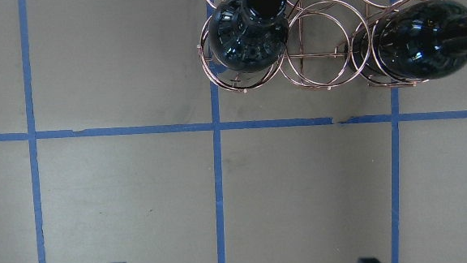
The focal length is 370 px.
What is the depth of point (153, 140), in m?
0.498
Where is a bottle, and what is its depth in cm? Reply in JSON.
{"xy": [255, 13], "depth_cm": 23.5}
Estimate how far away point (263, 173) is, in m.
0.503
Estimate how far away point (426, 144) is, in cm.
50.2
